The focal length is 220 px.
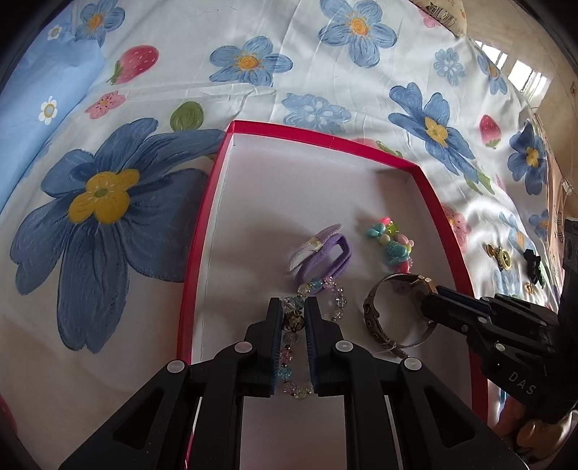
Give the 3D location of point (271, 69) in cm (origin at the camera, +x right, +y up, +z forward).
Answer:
(-3.6, 30.7, 29.2)

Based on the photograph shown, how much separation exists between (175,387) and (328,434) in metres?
0.097

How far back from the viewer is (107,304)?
0.362 feet

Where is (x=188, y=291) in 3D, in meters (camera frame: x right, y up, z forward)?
(-0.050, -0.021, 0.098)

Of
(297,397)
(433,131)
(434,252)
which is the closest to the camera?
(297,397)

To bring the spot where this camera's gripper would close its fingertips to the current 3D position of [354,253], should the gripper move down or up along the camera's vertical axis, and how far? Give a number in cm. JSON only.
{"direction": "up", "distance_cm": 3.0}

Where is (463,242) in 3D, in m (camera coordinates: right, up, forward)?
(0.228, 0.007, 0.233)

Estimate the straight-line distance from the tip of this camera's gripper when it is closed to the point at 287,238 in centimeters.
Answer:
4.9

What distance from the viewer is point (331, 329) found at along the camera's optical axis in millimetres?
93

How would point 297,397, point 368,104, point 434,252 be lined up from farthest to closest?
point 368,104 → point 434,252 → point 297,397

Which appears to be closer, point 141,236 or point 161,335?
point 161,335

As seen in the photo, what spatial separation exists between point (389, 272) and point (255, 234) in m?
0.106

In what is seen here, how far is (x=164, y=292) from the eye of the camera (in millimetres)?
121

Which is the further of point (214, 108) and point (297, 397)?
point (214, 108)

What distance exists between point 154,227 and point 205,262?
2.22 inches

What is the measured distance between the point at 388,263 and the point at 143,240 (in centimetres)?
18.8

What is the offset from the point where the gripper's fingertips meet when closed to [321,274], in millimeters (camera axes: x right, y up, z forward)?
(19, 17, 13)

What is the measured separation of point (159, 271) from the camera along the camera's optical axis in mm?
127

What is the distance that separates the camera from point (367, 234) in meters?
0.177

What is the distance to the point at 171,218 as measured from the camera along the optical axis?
14.6 cm

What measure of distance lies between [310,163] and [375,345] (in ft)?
0.545

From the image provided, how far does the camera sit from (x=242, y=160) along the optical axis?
0.181 m

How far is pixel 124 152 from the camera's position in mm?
185

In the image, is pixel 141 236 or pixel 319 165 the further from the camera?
pixel 319 165

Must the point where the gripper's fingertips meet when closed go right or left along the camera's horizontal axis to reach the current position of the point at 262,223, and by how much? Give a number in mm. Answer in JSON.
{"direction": "left", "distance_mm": 21}

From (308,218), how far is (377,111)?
335 mm

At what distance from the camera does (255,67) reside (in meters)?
0.285
